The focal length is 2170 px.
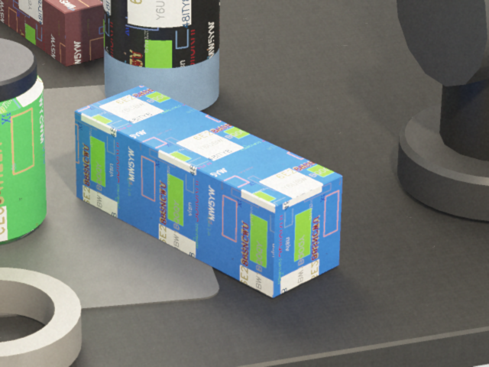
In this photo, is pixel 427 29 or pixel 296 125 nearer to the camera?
pixel 427 29

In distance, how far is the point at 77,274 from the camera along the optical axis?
142.0cm

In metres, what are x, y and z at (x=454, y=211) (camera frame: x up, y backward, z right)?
(-0.019, -1.496, 0.145)

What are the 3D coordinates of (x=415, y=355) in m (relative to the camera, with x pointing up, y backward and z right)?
(-0.108, -1.363, 0.107)

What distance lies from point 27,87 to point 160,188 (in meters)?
0.112

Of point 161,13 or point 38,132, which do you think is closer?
point 38,132

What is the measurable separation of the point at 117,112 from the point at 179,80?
14.9cm

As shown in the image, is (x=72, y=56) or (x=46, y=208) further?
(x=72, y=56)

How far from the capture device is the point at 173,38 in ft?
5.272

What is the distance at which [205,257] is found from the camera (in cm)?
143.3

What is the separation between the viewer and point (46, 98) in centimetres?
166.2

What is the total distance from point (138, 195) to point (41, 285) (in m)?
0.131

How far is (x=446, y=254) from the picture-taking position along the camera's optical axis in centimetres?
145.6

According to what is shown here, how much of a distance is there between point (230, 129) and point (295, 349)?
187 mm

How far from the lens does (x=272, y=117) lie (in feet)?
5.383

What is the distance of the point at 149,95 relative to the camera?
1508 mm

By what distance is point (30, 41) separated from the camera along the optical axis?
1.758 meters

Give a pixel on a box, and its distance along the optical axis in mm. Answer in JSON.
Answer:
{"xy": [208, 189], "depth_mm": 1408}
